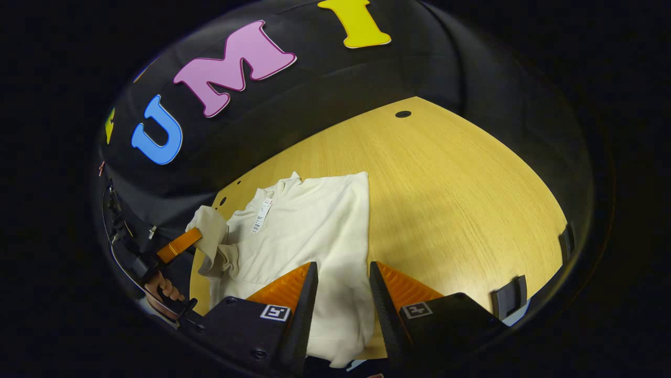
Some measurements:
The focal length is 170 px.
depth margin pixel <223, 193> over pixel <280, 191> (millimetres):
280
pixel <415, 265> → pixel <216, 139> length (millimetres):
743
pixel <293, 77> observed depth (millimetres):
395
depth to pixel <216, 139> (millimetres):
502
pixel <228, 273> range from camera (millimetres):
339
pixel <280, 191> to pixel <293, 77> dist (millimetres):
408
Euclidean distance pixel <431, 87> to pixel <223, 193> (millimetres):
1122
